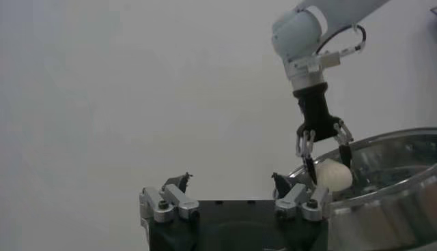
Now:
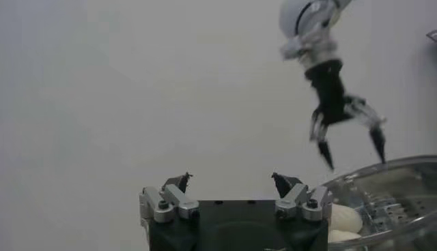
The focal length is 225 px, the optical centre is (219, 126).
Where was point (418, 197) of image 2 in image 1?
[406, 167]
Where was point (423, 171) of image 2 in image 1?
[414, 144]
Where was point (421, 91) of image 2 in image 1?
[420, 68]
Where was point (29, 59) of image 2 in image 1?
[23, 29]
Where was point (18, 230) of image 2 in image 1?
[27, 198]
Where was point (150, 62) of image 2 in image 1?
[149, 34]
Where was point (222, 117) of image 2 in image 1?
[221, 92]
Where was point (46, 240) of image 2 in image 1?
[54, 207]
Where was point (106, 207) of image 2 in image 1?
[110, 177]
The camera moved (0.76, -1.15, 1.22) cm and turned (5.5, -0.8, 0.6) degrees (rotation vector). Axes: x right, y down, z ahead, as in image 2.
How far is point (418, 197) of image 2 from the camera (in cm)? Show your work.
In image 1: (406, 167)
Lens distortion: small
With the camera's turn undone = (406, 167) rotated by (-5.5, 0.8, -0.6) degrees = (416, 188)
Disparity in y = 188 − 197 = -9 px, too small to triangulate
Estimated depth ≈ 39.2 cm
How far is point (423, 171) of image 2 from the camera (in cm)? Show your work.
In image 1: (414, 144)
Lens distortion: small
With the camera's turn undone = (414, 144) rotated by (-5.5, 0.8, -0.6) degrees = (422, 164)
Disparity in y = 164 − 171 = -7 px, too small to triangulate
Estimated depth ≈ 37.9 cm
